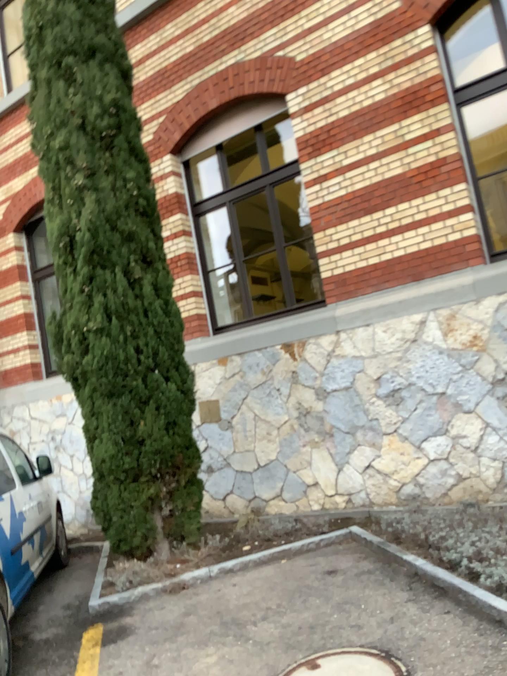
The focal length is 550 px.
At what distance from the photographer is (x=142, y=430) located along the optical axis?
4.91 metres

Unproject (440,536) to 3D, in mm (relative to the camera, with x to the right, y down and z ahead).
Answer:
(1279, 1392, 3762)

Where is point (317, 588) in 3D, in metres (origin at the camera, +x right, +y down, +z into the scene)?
(0.46, 1.84, 3.96)

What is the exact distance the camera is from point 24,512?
4.60 m

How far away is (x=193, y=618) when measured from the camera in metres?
3.89

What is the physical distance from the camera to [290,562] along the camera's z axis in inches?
183

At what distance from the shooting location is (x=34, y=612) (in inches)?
175

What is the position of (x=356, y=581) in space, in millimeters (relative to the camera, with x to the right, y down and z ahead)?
(740, 1776, 3938)

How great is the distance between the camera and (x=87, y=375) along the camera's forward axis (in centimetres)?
494

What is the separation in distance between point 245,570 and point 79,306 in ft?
8.87

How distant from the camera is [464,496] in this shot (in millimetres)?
4453

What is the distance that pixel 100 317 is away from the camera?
4977 mm

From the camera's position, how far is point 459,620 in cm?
305

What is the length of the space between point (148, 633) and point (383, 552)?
1861 mm
